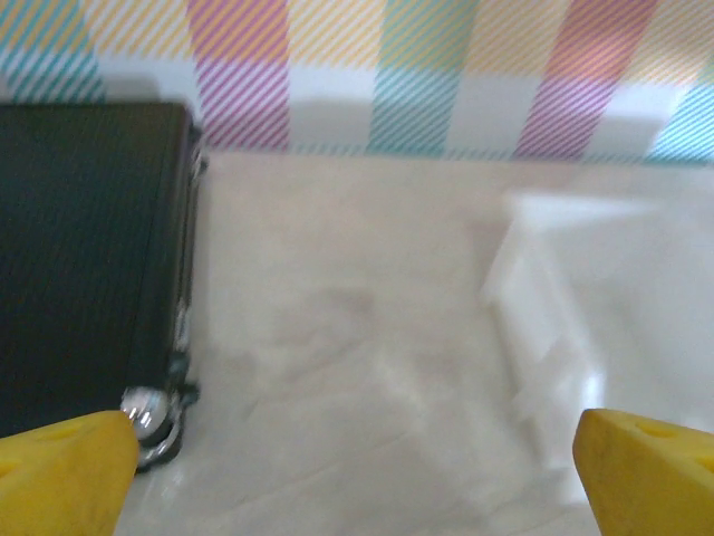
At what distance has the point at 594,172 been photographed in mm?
486

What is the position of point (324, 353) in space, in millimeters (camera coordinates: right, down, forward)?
(-17, 55, 286)

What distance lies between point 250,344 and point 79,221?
0.411 feet

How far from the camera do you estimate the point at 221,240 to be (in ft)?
1.148

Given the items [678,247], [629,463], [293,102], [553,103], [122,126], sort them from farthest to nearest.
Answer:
1. [553,103]
2. [293,102]
3. [122,126]
4. [678,247]
5. [629,463]

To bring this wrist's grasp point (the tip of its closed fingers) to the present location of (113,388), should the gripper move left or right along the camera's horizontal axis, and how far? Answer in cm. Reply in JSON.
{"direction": "left", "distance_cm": 10.3}

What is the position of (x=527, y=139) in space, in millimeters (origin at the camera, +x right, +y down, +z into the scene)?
(203, -150, 501)

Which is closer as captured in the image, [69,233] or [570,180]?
[69,233]

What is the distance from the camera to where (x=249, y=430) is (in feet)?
0.803

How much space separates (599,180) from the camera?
47.4 cm

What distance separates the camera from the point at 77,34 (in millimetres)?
382

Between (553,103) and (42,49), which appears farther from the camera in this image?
(553,103)

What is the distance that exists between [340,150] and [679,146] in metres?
0.416

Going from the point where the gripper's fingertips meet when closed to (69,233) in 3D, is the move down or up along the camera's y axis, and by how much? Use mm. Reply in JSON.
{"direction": "up", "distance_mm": 56}

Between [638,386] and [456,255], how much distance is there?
0.513 feet

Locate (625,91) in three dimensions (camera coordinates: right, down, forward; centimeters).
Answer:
(29.9, -19.4, 47.2)

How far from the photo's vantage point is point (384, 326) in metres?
0.305

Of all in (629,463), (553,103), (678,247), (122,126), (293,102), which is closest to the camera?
(629,463)

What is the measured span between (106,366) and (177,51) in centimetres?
32.3

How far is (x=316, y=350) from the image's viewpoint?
0.940ft

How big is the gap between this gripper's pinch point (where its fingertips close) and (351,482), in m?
0.158

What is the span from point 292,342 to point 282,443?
6.8 cm

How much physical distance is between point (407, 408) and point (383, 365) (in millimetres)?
32

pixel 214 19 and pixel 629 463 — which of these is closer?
pixel 629 463

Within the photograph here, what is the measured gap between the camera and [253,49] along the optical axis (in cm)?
40.6

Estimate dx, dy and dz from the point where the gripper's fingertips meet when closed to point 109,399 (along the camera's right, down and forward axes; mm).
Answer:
(-103, 20, 91)

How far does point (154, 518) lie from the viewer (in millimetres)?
210
